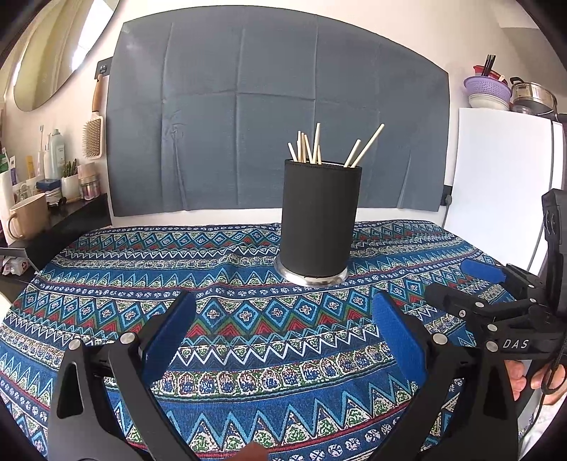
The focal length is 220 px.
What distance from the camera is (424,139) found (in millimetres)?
615

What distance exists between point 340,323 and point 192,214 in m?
0.478

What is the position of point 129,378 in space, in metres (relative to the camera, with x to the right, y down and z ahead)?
(-0.047, 0.045, 0.043)

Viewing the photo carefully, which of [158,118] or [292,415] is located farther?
[158,118]

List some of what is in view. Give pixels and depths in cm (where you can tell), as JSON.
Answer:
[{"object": "patterned blue tablecloth", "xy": [230, 283], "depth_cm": 28.6}, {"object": "black cylindrical holder", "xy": [319, 220], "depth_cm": 26.9}, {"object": "white fridge", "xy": [496, 184]}, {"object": "grey cloth", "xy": [276, 124], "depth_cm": 51.2}, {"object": "mug", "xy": [28, 220]}, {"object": "dark shelf", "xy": [71, 220]}]

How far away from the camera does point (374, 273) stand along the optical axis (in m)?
0.327

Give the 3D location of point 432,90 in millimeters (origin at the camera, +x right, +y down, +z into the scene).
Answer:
(565, -531, 545)

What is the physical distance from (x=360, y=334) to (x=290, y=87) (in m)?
0.561

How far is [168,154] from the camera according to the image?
19.03 inches

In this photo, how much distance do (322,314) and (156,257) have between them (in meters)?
0.284

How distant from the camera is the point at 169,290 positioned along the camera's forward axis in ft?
0.842

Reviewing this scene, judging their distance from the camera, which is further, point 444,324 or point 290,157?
point 290,157

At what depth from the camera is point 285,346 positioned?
196mm

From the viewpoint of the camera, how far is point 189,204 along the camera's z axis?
0.548 metres

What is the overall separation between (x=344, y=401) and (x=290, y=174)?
25.7 cm

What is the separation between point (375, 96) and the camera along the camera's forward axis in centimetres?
52.7

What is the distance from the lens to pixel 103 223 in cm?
46.0

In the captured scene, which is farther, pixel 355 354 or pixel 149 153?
pixel 149 153
